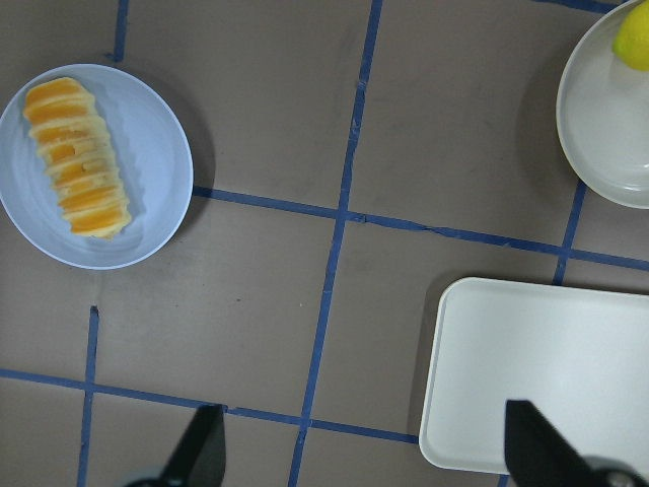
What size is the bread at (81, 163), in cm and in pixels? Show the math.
Real size ~ 15.6 cm
Endpoints: (48, 82), (111, 237)
Size in the image = sqrt((111 - 48)**2 + (237 - 82)**2) = 167 px
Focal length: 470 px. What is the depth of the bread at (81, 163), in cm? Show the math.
Distance = focal length * real size / size in the image = 470 * 15.6 / 167 = 43.9 cm
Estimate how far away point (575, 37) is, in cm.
45.7
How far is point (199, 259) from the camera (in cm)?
50.4
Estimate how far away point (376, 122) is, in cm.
47.5
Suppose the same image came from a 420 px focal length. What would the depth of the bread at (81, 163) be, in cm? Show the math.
Distance = focal length * real size / size in the image = 420 * 15.6 / 167 = 39.2 cm
